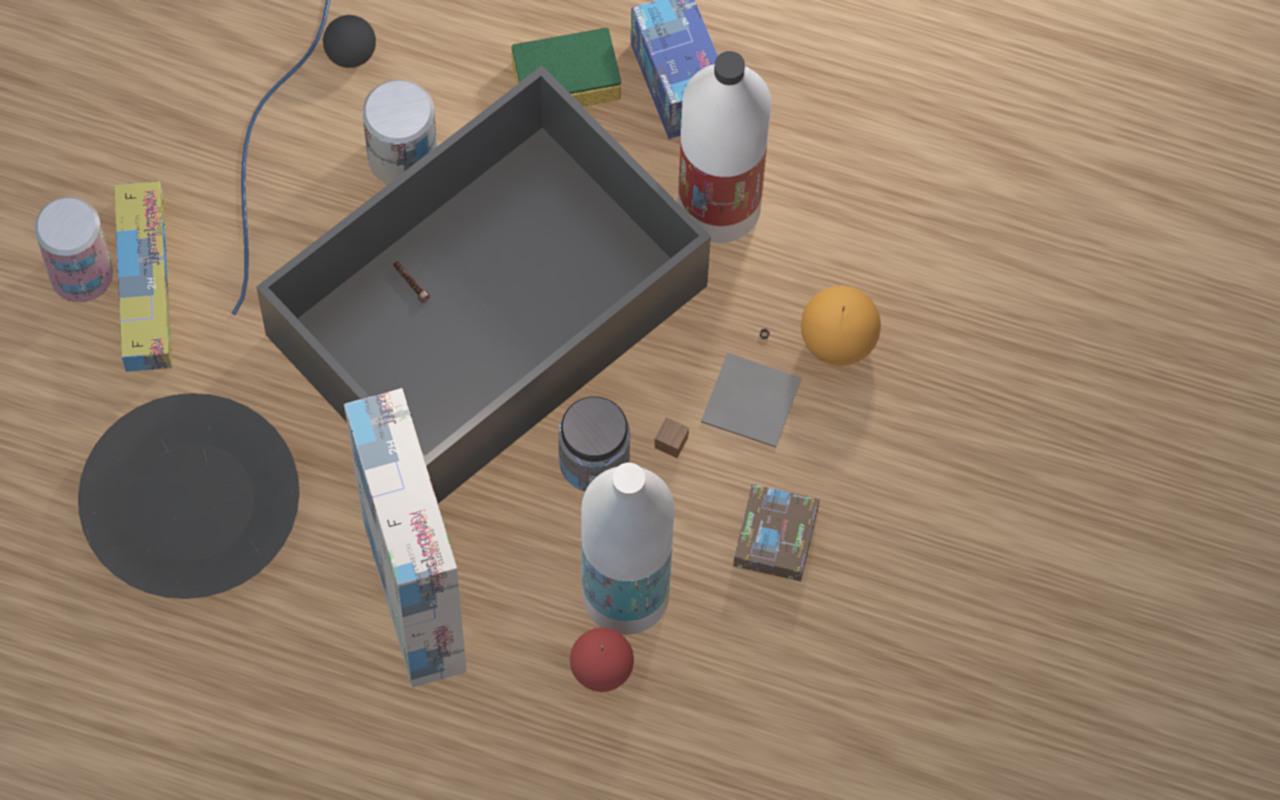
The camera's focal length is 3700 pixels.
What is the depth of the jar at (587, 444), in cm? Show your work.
Actual span: about 7.1 cm
Endpoints: (558, 444), (629, 444)
Span in the image = 629 - 558 = 71 px
Distance = focal length * actual span / span in the image = 3700 * 7.1 / 71 = 370.0 cm
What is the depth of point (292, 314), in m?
3.694
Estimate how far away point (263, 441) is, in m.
3.752
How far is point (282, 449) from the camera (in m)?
3.744
